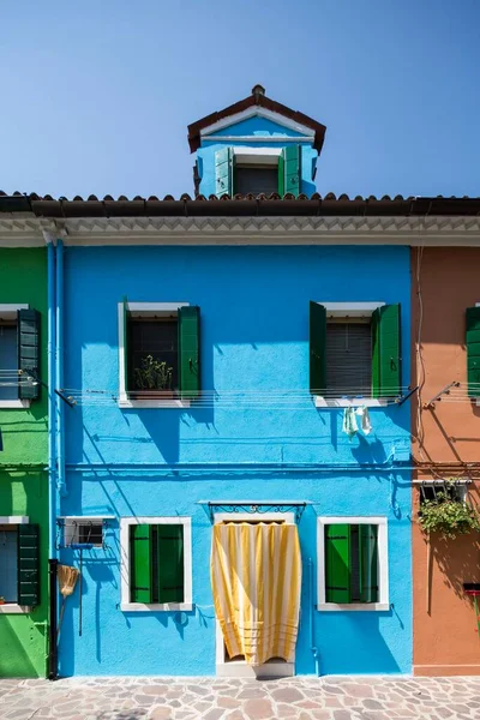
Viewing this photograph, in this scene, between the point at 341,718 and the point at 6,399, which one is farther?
the point at 6,399

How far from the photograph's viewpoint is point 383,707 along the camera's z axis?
5668mm

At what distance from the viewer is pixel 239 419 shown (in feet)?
22.0

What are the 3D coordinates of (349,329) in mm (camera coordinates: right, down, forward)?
(1869, -521, 7109)

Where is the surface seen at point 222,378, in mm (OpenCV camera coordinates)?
(-281, 301, 6750)

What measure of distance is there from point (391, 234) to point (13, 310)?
624cm

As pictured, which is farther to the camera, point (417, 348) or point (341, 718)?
point (417, 348)

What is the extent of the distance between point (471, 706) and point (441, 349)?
197 inches

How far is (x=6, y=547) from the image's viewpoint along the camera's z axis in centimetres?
669

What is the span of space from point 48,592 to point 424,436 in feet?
20.9

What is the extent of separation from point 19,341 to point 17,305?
595 mm

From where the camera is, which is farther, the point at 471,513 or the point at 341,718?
the point at 471,513

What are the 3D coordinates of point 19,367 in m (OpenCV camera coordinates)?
(-3.55, 0.13, 6.73)

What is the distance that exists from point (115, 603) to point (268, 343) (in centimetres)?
468

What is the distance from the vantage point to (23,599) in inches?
250

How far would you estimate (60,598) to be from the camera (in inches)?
254

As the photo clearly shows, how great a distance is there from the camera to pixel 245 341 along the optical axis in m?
6.78

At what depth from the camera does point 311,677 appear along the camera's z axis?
21.0ft

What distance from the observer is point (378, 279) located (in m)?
6.89

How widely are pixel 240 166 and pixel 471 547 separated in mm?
7976

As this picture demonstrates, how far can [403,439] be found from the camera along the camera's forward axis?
6711 millimetres
